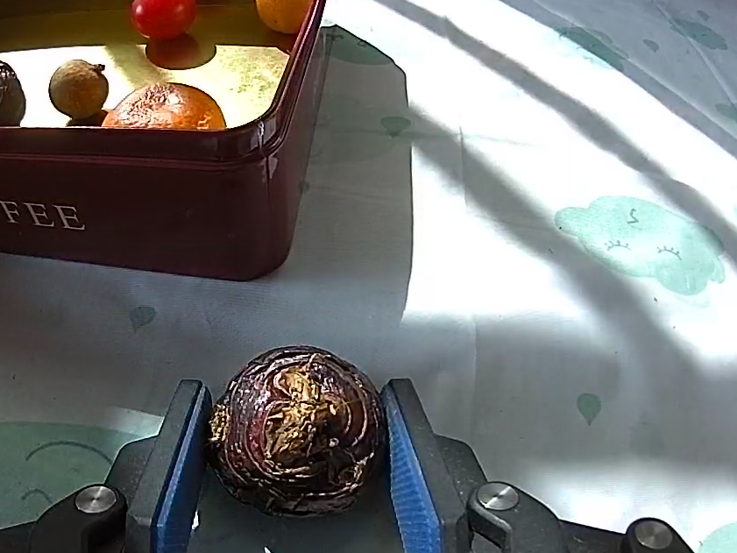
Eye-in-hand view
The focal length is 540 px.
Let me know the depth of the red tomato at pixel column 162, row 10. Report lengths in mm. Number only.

227

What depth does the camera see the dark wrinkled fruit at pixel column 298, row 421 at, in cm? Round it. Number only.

10

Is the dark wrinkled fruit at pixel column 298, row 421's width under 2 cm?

No.

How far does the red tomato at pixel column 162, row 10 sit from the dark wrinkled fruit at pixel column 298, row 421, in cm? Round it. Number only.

20

